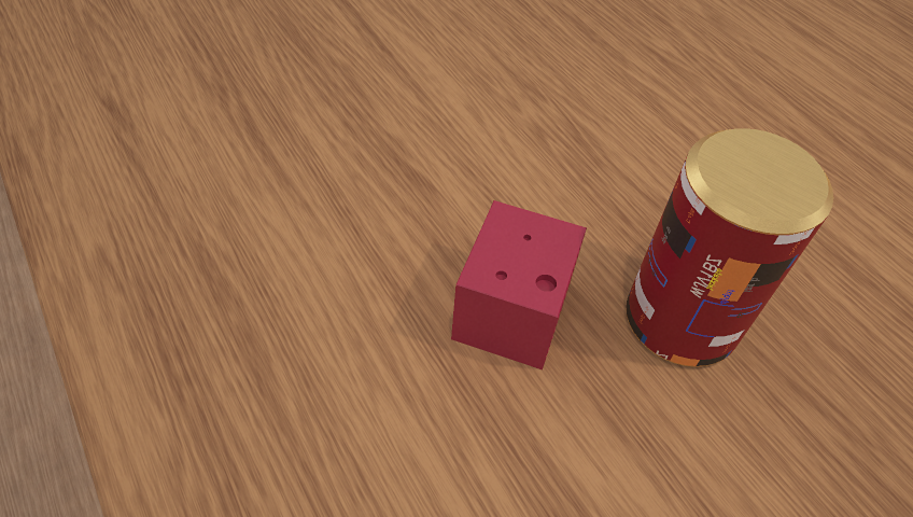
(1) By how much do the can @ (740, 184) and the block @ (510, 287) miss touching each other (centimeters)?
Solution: 3.4
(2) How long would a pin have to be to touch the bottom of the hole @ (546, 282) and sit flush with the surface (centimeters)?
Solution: 0.5
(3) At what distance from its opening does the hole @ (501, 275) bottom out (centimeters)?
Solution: 0.3
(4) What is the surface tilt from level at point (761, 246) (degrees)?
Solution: 90
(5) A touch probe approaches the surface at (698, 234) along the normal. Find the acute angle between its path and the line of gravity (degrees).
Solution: 90
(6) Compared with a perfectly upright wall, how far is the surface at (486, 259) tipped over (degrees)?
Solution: 90
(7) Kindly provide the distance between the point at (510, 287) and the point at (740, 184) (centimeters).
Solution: 11.7
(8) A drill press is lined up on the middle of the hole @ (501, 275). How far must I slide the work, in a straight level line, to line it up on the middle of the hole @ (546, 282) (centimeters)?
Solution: 2.3
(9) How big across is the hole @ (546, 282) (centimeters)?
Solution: 1.1
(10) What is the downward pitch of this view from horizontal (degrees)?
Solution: 52
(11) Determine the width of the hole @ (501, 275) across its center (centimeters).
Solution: 0.6
